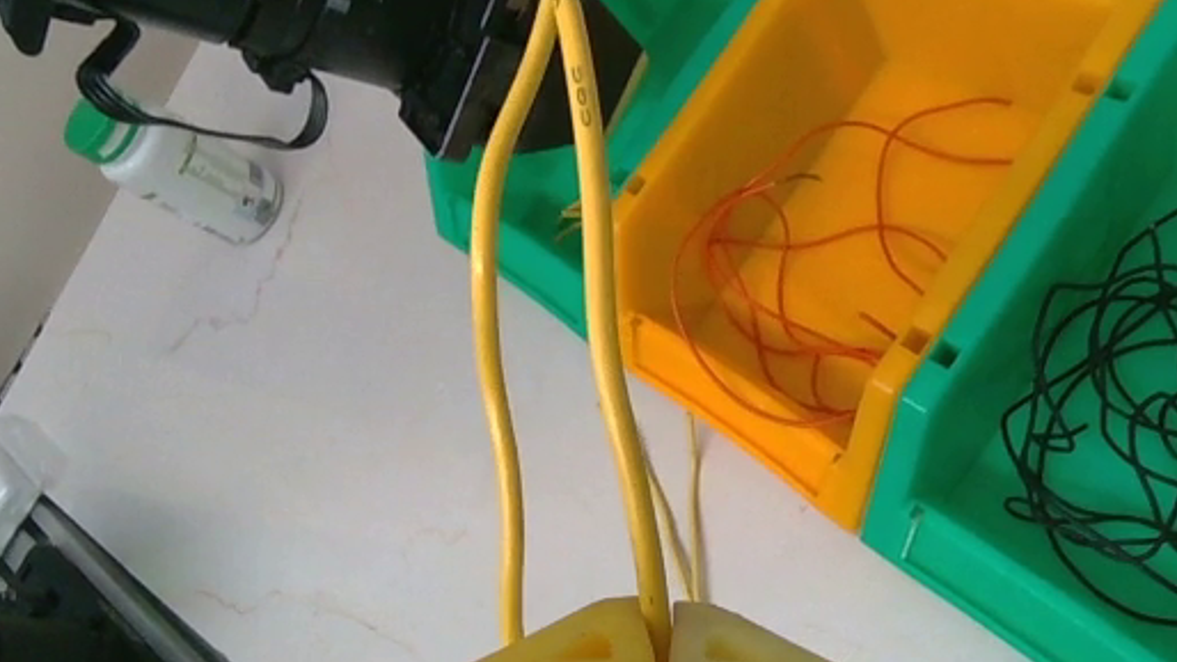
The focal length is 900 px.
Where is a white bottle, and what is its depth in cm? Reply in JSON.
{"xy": [188, 172], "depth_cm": 48.3}
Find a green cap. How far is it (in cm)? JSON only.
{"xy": [92, 138], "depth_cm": 44.8}
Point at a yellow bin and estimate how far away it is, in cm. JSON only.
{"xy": [800, 248], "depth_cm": 36.0}
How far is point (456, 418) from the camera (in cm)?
42.0
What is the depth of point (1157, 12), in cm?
25.1
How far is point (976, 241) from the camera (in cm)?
25.3
